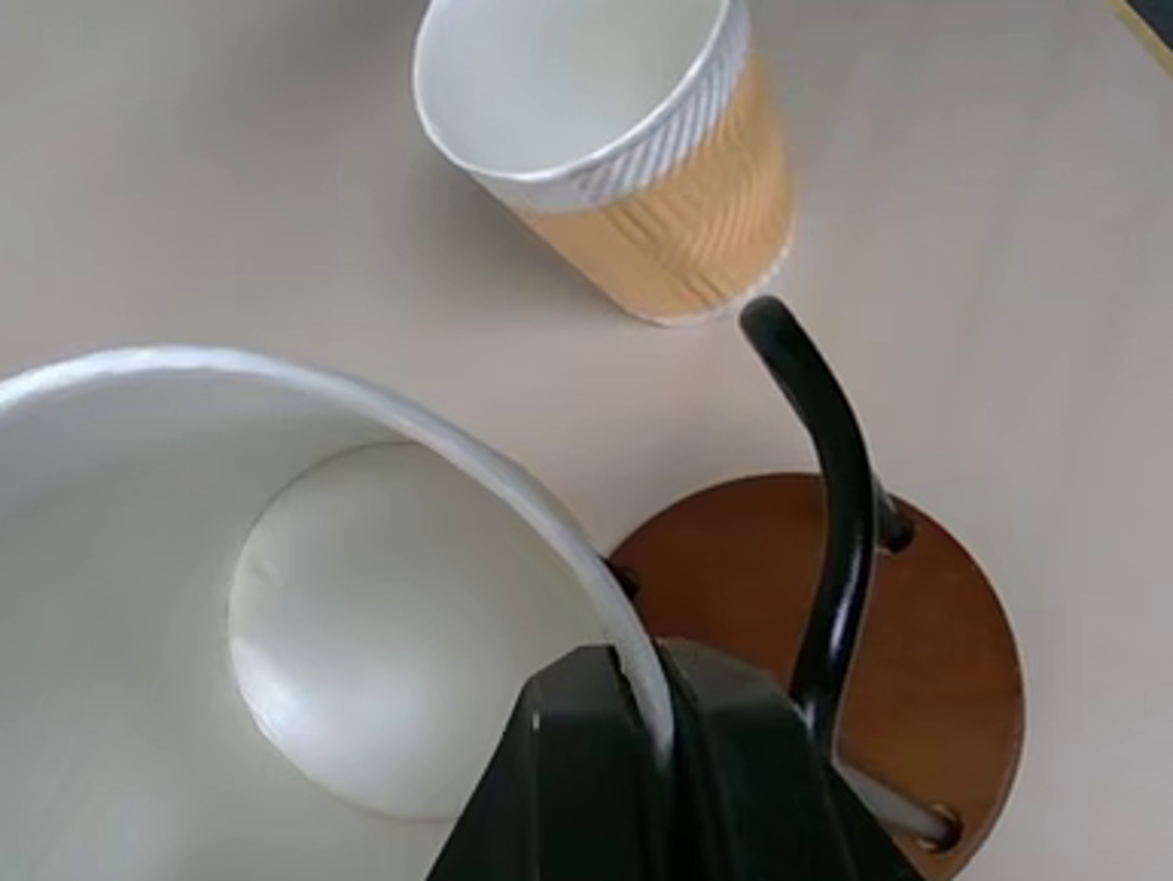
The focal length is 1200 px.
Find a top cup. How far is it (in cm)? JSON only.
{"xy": [586, 68], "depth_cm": 26.8}
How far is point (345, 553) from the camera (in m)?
0.151
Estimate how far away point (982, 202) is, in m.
0.285
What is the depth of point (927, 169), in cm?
29.3
